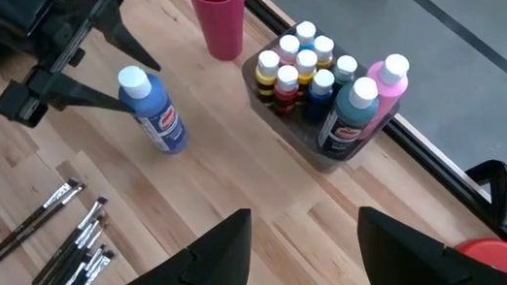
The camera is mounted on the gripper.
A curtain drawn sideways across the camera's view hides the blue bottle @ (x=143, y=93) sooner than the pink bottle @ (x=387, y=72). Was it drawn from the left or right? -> Left
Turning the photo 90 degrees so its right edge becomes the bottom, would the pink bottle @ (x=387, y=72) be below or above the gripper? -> Below
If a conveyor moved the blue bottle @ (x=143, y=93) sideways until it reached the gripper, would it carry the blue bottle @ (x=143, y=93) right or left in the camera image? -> Right
